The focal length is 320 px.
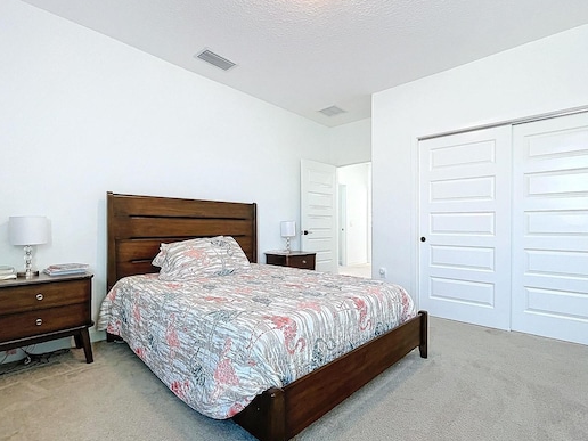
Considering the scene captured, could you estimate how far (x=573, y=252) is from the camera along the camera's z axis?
107 inches

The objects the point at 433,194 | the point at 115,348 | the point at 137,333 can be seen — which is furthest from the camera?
the point at 433,194

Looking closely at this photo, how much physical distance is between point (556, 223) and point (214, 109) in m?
3.82

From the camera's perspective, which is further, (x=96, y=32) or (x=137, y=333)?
(x=96, y=32)

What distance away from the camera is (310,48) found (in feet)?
10.2

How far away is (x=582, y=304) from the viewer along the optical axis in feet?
8.70

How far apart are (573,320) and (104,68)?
4.88 metres

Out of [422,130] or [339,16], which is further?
[422,130]

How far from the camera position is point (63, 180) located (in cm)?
287

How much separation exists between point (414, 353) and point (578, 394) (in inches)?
41.0

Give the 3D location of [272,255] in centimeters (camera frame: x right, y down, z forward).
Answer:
(-26, 47, 423)

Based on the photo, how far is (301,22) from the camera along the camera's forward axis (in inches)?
107

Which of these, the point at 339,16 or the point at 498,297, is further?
the point at 498,297

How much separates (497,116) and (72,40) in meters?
4.00

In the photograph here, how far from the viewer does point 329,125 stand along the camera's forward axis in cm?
545

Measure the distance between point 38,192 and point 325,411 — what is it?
279 cm

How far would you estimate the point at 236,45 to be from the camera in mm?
3134

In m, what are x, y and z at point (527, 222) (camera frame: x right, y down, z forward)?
(2.30, 0.02, 2.97)

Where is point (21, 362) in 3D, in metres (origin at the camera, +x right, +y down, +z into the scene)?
(-2.06, 1.09, 2.55)

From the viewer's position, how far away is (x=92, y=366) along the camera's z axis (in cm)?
247

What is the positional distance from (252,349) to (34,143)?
262 cm

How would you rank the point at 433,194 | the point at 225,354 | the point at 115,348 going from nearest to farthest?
the point at 225,354
the point at 115,348
the point at 433,194

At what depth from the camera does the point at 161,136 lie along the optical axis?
3.47 metres
